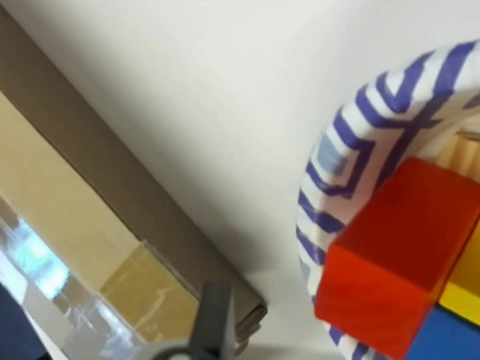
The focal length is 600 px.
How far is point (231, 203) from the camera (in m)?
0.28
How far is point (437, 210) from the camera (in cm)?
18.0
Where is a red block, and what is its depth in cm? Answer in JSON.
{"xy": [397, 247], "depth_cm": 16.4}
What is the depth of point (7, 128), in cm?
23.9
